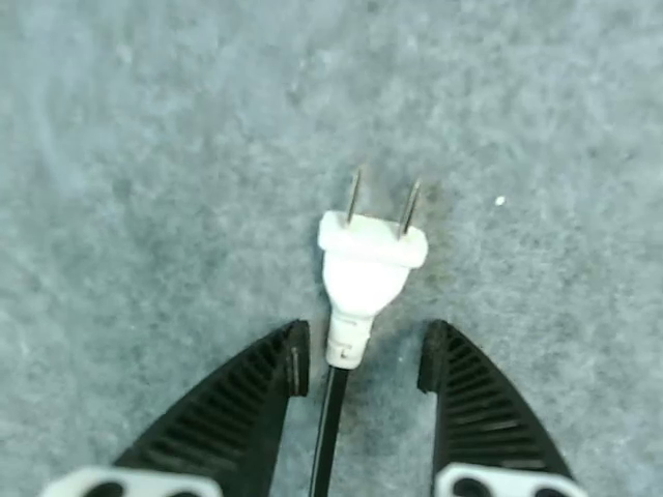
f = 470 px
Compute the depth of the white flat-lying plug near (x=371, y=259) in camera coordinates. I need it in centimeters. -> 10
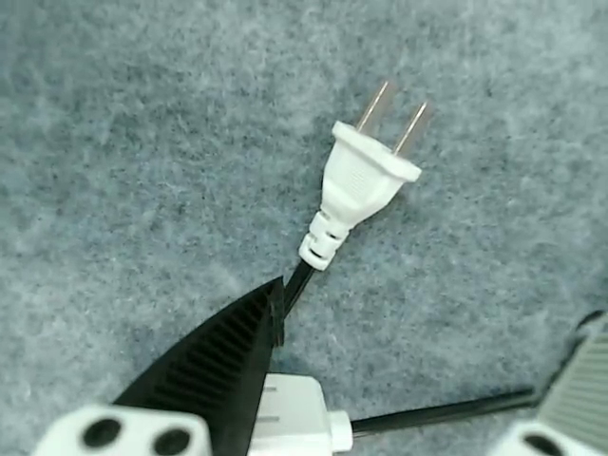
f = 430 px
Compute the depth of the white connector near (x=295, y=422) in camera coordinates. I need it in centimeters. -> 12
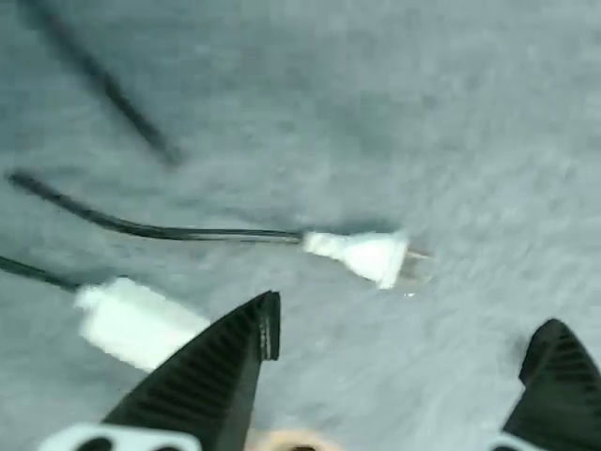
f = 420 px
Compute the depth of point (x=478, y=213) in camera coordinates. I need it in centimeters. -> 17
